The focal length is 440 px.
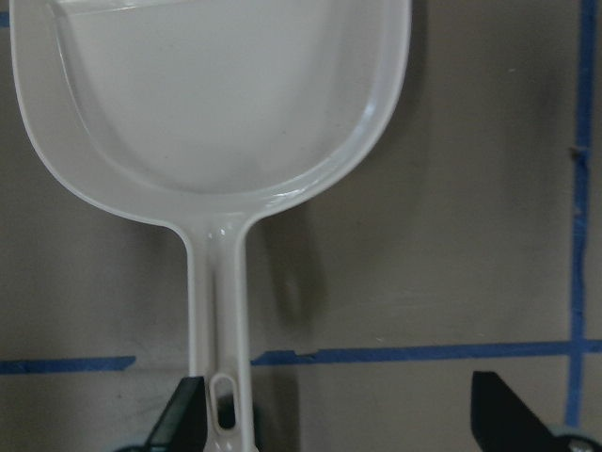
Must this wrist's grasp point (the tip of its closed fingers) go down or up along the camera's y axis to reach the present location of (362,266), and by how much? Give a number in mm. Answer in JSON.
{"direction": "up", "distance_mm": 30}

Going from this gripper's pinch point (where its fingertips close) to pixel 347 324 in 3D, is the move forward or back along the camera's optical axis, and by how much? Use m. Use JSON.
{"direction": "forward", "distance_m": 0.141}

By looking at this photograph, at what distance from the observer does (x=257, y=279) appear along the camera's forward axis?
300 mm

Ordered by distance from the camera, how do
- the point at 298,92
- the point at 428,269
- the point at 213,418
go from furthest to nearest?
1. the point at 428,269
2. the point at 298,92
3. the point at 213,418

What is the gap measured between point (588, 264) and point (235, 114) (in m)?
0.253

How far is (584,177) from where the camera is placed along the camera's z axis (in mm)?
287

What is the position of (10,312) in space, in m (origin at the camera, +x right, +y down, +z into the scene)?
(-0.211, 0.062, 0.314)

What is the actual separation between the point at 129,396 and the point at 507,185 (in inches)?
11.89

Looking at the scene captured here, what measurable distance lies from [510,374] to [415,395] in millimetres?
66

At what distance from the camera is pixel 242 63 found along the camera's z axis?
0.892ft

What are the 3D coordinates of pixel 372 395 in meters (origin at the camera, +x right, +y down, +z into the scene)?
(0.048, 0.118, 0.304)

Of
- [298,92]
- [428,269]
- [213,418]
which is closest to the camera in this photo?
[213,418]

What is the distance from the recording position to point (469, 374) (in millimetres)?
299

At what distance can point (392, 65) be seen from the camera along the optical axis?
25.7cm

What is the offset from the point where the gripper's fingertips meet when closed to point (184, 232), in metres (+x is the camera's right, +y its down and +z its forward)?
(-0.078, -0.054, 0.087)

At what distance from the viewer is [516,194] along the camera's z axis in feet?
0.948

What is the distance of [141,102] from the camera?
0.278 metres

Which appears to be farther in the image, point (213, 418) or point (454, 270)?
point (454, 270)

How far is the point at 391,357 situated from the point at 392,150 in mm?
141

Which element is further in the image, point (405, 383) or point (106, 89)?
point (405, 383)

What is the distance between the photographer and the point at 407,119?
11.21 inches

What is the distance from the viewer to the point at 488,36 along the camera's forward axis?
28.2 centimetres

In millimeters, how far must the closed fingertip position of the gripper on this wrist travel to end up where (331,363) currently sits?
149

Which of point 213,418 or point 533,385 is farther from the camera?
point 533,385

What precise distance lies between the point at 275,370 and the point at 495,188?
0.635 feet

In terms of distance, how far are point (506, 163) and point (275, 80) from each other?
0.524 ft

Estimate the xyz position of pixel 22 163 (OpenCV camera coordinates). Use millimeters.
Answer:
(-191, -43, 297)
